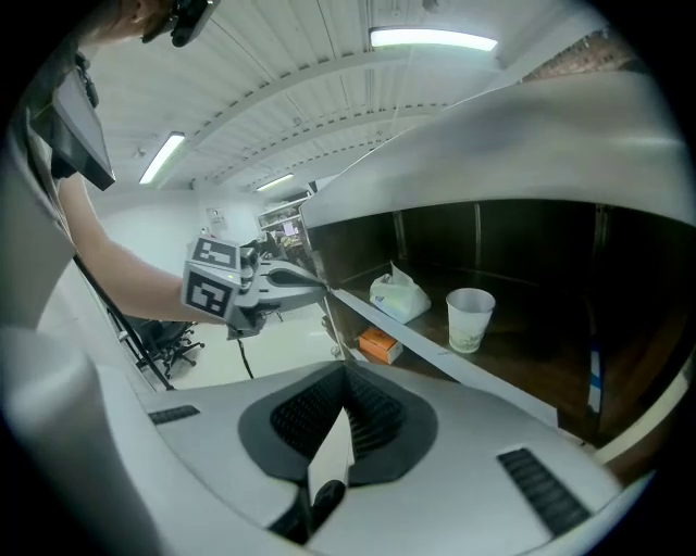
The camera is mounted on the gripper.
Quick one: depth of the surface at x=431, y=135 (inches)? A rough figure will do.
4
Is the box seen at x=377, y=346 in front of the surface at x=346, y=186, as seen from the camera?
No.
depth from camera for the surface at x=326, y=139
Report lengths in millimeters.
2663
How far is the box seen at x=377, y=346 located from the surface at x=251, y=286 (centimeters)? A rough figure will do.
50
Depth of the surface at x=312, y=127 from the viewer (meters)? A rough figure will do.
2.25
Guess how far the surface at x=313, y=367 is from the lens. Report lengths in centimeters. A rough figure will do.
10
